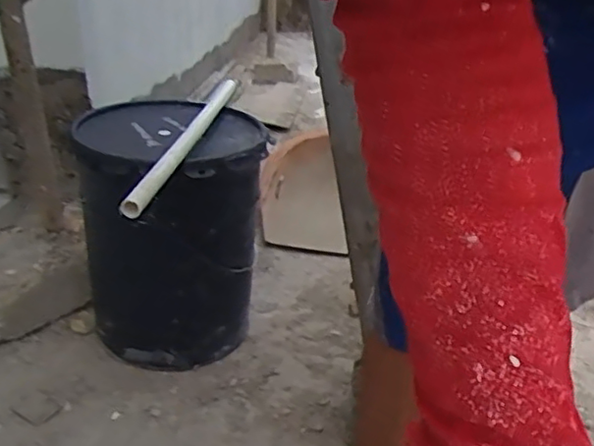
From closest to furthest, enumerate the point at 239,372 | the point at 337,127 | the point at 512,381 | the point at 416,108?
the point at 512,381 → the point at 416,108 → the point at 337,127 → the point at 239,372

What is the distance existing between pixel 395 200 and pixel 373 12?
0.077 m

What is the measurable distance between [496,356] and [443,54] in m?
0.117

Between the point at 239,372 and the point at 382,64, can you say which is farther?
the point at 239,372

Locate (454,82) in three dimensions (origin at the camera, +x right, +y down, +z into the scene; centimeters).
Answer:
(6.2, -5.5, 24.1)

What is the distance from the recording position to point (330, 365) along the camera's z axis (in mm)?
1014

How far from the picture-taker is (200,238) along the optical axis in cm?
88.7

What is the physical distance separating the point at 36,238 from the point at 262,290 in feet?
1.431

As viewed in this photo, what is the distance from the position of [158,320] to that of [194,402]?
13.5cm

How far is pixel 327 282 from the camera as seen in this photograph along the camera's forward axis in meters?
1.260

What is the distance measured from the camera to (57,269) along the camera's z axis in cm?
106.1

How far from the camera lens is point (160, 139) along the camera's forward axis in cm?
95.6

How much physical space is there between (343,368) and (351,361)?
2.8cm

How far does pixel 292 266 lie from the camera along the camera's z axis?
133.8 cm

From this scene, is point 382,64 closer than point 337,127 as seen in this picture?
Yes

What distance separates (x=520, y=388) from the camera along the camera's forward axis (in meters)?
0.219

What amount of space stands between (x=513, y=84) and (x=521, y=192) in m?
0.045

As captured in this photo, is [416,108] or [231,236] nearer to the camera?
[416,108]

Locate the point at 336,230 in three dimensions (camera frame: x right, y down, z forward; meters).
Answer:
(0.109, 0.020, 1.700)

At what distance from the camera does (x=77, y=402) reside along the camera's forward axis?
91.4cm

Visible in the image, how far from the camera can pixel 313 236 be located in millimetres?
1654

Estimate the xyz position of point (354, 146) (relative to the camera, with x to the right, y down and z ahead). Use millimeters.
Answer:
(67, -88, 711)

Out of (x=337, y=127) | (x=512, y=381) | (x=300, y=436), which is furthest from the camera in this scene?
(x=300, y=436)
